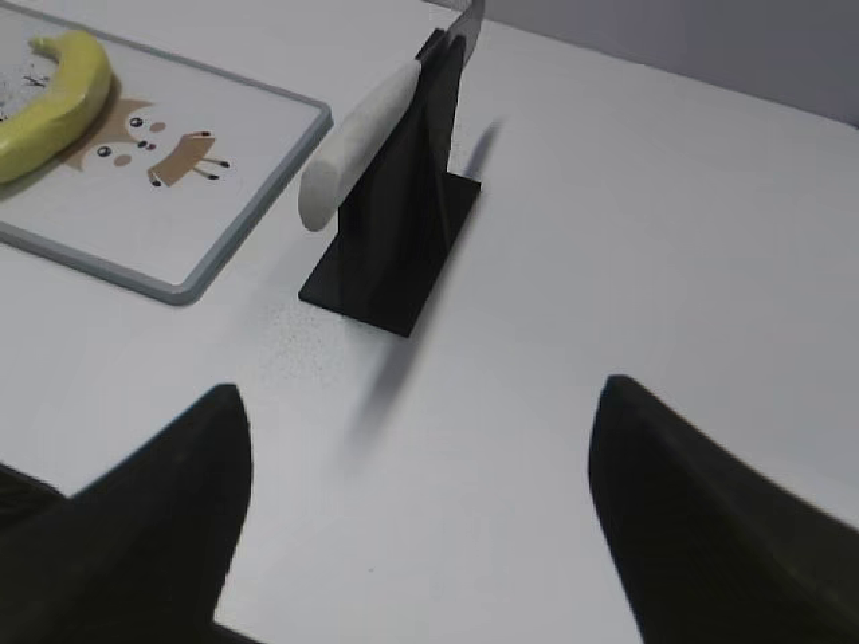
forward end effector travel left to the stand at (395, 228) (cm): 28.3
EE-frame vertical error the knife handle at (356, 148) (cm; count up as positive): 1.1
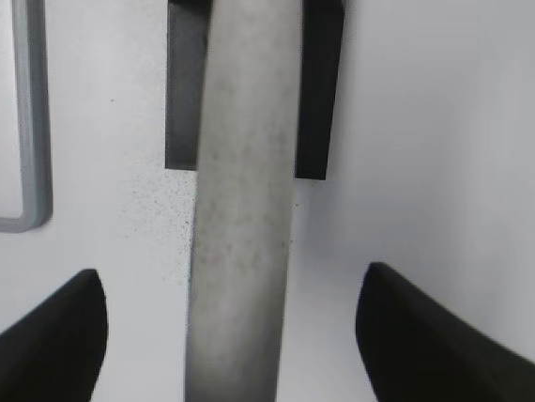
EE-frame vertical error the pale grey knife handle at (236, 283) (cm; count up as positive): 2.2
